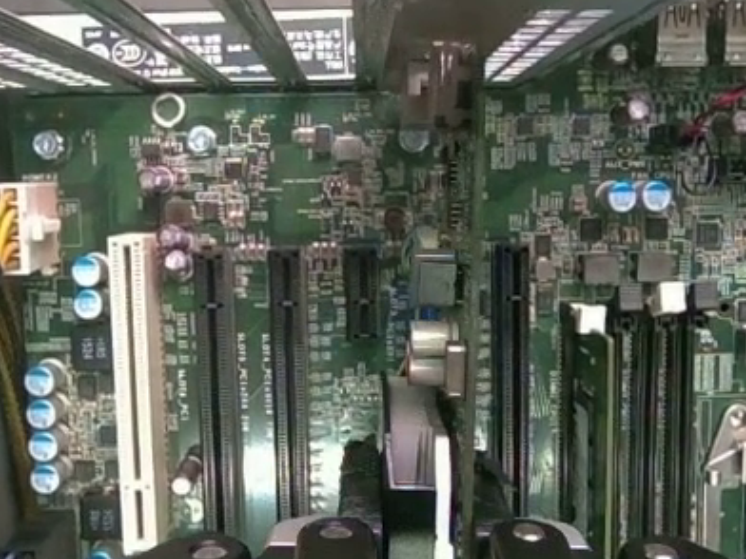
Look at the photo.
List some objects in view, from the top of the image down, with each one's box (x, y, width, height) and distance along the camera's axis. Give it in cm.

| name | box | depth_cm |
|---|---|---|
| blue silver capacitor | [596, 181, 42, 34] | 20.3 |
| blue silver capacitor | [638, 181, 36, 34] | 20.3 |
| white PCI slot | [107, 234, 62, 319] | 19.7 |
| blue silver capacitor | [70, 253, 38, 36] | 20.1 |
| blue silver capacitor | [72, 289, 33, 32] | 20.2 |
| blue silver capacitor | [23, 357, 47, 40] | 20.3 |
| blue silver capacitor | [25, 394, 45, 36] | 20.3 |
| blue silver capacitor | [27, 426, 43, 36] | 20.3 |
| blue silver capacitor | [30, 456, 42, 40] | 20.4 |

